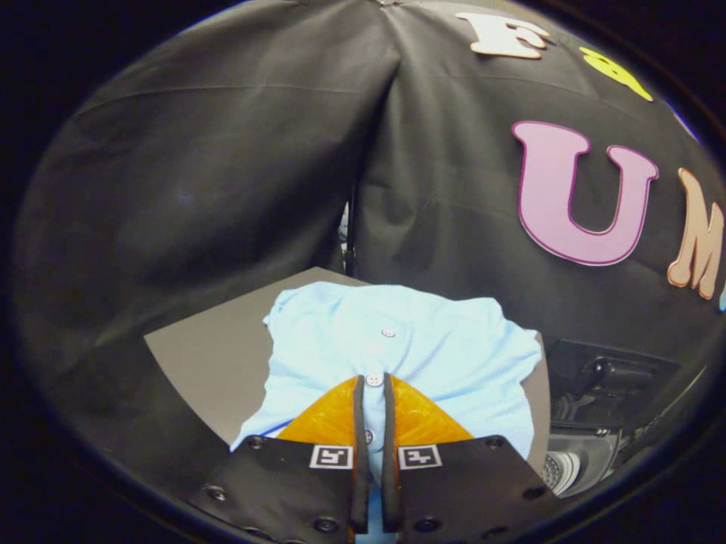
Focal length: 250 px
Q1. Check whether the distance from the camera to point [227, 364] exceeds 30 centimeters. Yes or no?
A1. No.

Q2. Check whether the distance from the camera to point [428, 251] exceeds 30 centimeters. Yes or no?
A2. Yes.

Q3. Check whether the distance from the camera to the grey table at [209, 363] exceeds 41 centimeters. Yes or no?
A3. No.

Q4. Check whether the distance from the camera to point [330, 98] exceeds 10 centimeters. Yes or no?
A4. Yes.

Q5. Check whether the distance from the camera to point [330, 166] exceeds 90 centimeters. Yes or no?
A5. No.

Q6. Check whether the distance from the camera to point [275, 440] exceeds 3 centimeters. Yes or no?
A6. Yes.

